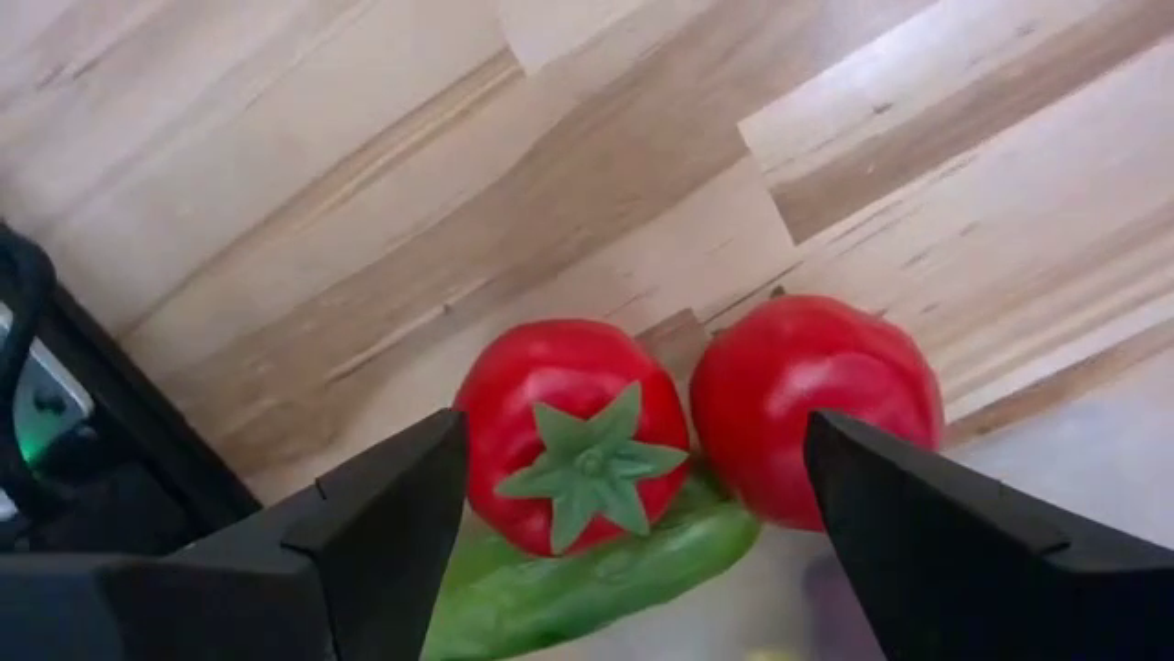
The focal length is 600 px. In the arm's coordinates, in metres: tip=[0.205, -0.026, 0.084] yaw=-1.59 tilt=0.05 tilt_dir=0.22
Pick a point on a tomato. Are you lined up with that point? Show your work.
Tomato: at (573, 436)
Spot straight below the gripper: (630, 339)
Error right in the image ≈ -0.015 m
Error up in the image ≈ -0.018 m
Image right, in the arm's axes = (cos(yaw), sin(yaw)) = (cos(-1.59), sin(-1.59)) = (-0.019, -1.000)
Image up, in the arm's axes = (-sin(yaw), cos(yaw)) = (1.000, -0.019)
Move = error right × image right + error up × image up = -0.015 × (-0.019, -1.000) + (-0.018) × (1.000, -0.019) = (-0.018, 0.015) m
Target = tip + move = (0.205, -0.026) + (-0.018, 0.015) = (0.187, -0.011) m
Distance to move = √((-0.018)² + 0.015²) = 0.023 m
Lined up (within 0.02 m)? 0.023 ≥ 0.02, so no
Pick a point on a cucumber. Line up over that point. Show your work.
Cucumber: at (597, 570)
Spot straight below the gripper: (630, 339)
Error right in the image ≈ -0.009 m
Error up in the image ≈ -0.082 m
Image right, in the arm's axes = (cos(yaw), sin(yaw)) = (cos(-1.59), sin(-1.59)) = (-0.019, -1.000)
Image up, in the arm's axes = (-sin(yaw), cos(yaw)) = (1.000, -0.019)
Move = error right × image right + error up × image up = -0.009 × (-0.019, -1.000) + (-0.082) × (1.000, -0.019) = (-0.082, 0.011) m
Target = tip + move = (0.205, -0.026) + (-0.082, 0.011) = (0.123, -0.015) m
Distance to move = √((-0.082)² + 0.011²) = 0.083 m
Lined up already (within 0.02 m)? 0.083 ≥ 0.02, so no
